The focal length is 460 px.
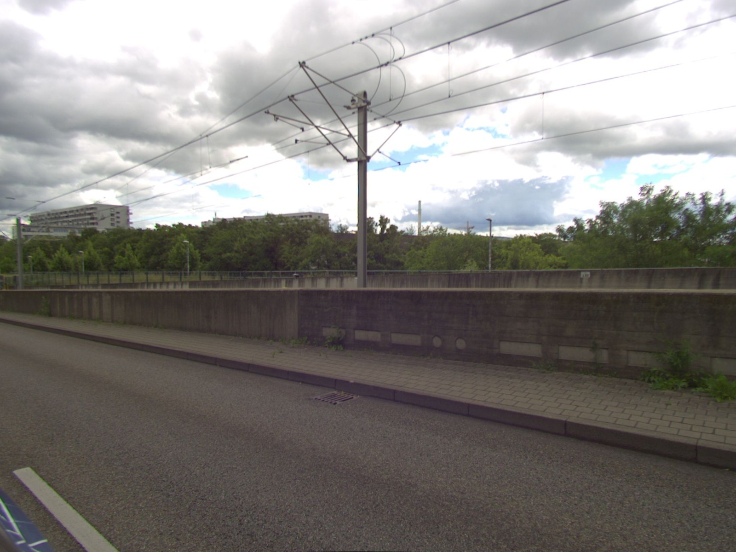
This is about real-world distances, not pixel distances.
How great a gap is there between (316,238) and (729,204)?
183 feet

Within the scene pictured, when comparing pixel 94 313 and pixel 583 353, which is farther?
pixel 94 313

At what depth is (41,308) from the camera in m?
19.4

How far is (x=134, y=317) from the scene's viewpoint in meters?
13.7

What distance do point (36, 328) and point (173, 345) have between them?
919cm

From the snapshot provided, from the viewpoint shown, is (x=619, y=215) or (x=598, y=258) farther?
(x=619, y=215)

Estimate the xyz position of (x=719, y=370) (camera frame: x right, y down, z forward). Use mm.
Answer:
(3715, 967, 4882)

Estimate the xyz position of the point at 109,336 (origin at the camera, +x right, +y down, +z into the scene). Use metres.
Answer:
(-6.80, 1.54, 12.01)

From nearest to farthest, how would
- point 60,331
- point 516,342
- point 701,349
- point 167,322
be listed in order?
point 701,349
point 516,342
point 167,322
point 60,331

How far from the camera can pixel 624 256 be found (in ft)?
72.8

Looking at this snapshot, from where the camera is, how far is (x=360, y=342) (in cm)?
801

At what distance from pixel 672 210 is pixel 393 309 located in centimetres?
2114

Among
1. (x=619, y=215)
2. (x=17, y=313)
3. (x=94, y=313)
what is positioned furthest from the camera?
(x=619, y=215)

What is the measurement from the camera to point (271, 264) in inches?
3131

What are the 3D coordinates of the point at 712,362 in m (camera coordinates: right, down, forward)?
(3.71, 0.90, 4.99)

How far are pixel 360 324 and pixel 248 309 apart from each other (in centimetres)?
319

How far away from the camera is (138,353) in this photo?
389 inches

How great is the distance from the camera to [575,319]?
5.80m

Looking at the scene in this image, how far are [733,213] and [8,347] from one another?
28.0 metres

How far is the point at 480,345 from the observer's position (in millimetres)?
6605

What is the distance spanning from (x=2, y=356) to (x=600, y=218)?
972 inches

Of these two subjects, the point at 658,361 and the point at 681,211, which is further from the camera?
the point at 681,211

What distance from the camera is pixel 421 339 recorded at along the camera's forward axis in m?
7.27
